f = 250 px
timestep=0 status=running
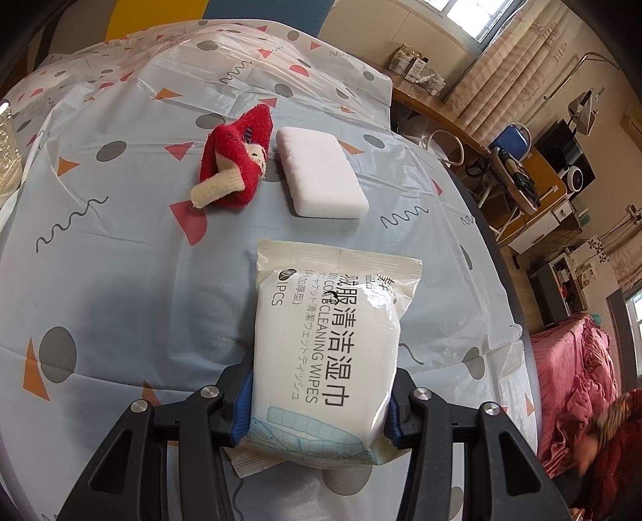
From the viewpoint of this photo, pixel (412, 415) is 0.073 m away.
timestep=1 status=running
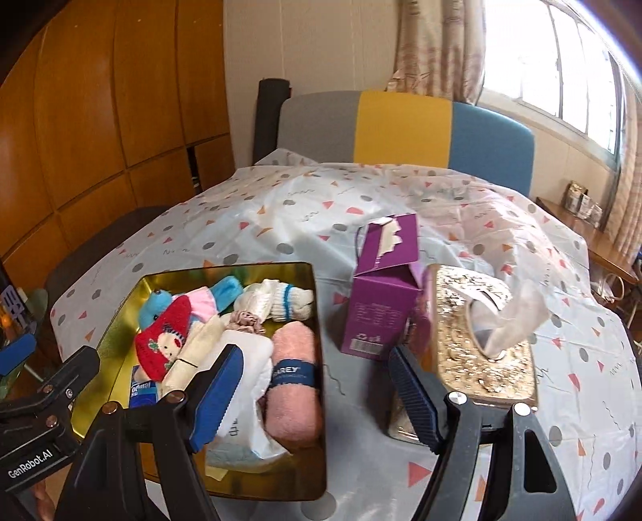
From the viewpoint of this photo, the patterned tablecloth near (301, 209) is 0.532 m away.
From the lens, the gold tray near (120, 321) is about 0.261 m away.
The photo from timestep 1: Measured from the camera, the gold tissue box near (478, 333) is 0.159 m away.
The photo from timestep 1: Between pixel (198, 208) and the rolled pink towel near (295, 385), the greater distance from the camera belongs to pixel (198, 208).
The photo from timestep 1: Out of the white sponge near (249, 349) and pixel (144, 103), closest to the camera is the white sponge near (249, 349).
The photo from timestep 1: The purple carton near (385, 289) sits 0.199 m from the camera.
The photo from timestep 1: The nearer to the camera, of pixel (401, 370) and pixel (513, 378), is pixel (401, 370).
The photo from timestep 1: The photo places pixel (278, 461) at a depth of 0.158 m.
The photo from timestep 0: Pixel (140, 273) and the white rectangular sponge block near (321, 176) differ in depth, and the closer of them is pixel (140, 273).
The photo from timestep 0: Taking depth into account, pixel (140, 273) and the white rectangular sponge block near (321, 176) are 0.140 m apart.
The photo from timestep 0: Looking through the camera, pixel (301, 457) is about 0.076 m away.
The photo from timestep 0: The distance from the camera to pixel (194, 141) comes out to 0.173 m.
